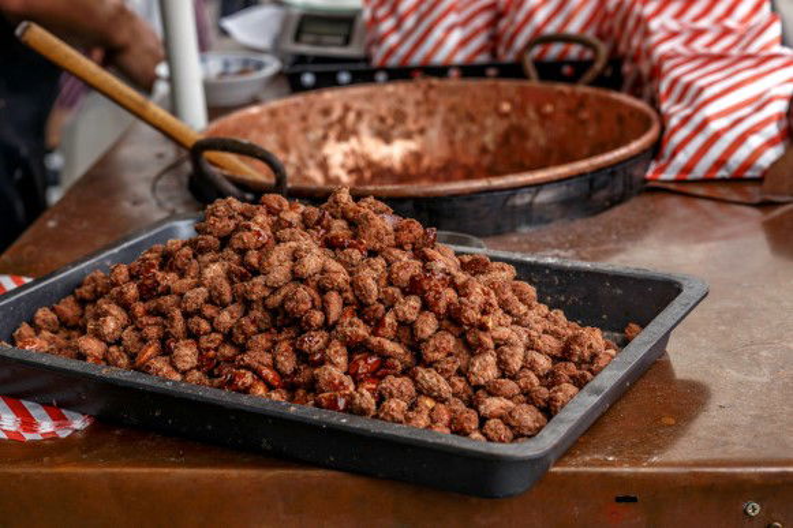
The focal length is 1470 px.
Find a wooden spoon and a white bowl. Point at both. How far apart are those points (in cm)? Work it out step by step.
Wooden spoon: pixel (131, 98), depth ≈ 137.8 cm
White bowl: pixel (232, 77), depth ≈ 180.3 cm
Difference in the image plane ≈ 8.8 cm
Depth difference = 180.3 - 137.8 = 42.5 cm
Total distance = sqrt(difference in the image plane^2 + depth difference^2) = sqrt(8.8^2 + 42.5^2) = 43.4 cm
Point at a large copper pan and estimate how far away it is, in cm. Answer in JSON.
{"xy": [444, 137], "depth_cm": 166.5}
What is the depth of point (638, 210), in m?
1.426
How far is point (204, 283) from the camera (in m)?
1.106
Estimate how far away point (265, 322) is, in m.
1.076
